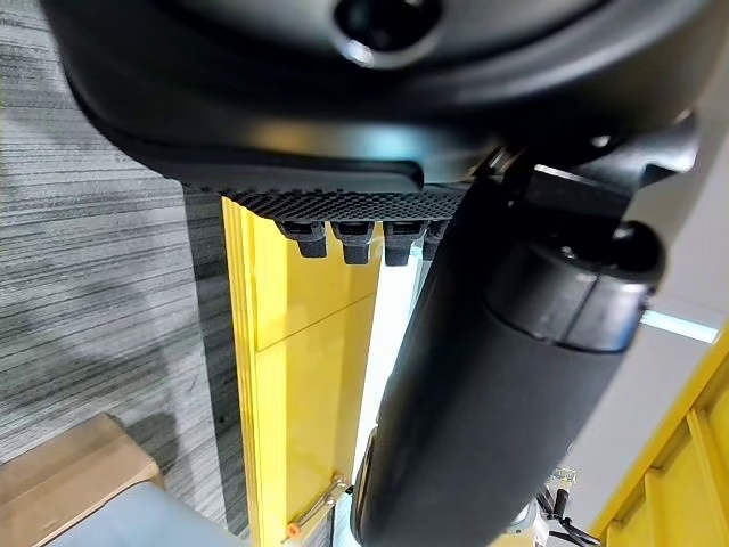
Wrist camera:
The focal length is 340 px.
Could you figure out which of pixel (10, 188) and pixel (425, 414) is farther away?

Of pixel (10, 188) and pixel (425, 414), the one with the larger depth is pixel (10, 188).

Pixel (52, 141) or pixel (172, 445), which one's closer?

Checking pixel (172, 445) against pixel (52, 141), the one with less depth is pixel (52, 141).

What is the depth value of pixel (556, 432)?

The estimated depth of pixel (556, 432) from the camera is 6.8 cm.

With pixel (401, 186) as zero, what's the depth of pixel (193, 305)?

The additional distance from the camera to pixel (193, 305), beyond pixel (401, 186), is 60.9 cm.

